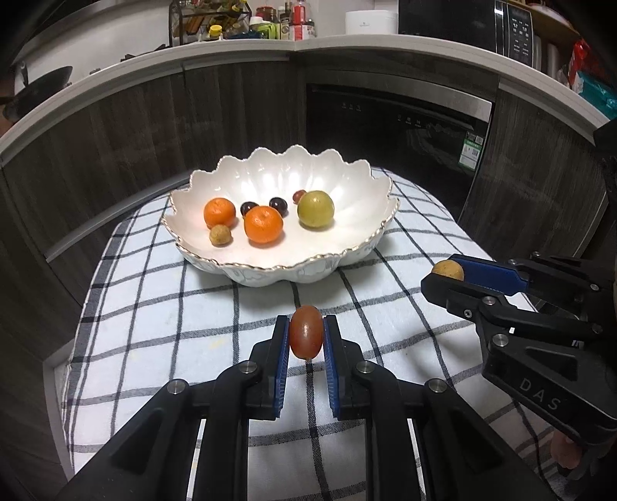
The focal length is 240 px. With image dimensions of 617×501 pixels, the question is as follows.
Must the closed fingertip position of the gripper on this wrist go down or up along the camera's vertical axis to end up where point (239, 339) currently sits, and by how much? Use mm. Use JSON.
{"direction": "down", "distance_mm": 36}

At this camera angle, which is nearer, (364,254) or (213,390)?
(213,390)

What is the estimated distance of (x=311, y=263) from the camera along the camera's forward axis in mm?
180

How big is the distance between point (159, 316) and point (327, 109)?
744 mm

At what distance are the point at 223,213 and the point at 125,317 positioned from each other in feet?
0.59

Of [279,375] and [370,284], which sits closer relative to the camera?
[279,375]

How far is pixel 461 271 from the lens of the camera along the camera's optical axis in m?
0.12

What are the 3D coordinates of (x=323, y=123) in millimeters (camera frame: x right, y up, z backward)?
(59, 468, -702)

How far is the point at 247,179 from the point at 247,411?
0.36 metres

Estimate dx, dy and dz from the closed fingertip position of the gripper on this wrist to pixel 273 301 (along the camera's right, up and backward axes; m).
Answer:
(-0.033, -0.005, -0.105)

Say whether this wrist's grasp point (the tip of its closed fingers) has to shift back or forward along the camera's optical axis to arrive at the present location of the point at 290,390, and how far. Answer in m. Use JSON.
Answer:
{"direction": "forward", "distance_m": 0.040}

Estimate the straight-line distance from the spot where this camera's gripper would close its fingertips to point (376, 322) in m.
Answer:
0.11

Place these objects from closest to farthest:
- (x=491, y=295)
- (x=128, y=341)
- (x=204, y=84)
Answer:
1. (x=491, y=295)
2. (x=128, y=341)
3. (x=204, y=84)

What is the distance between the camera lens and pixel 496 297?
0.283 ft

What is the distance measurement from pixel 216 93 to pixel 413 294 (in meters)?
0.71

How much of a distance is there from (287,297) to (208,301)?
0.08 meters

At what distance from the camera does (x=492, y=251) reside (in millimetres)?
462

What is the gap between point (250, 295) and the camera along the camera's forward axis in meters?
0.24

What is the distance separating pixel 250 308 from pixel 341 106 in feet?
2.19

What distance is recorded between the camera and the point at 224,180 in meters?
0.34

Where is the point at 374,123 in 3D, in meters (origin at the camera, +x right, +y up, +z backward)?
(0.193, 0.391, -0.562)

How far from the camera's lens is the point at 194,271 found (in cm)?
26.1

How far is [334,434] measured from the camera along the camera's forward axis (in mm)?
142

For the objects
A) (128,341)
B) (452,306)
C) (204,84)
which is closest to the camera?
(452,306)

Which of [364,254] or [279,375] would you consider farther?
[364,254]

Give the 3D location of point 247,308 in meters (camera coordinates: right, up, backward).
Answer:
(-0.058, -0.046, -0.229)

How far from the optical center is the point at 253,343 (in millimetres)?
201
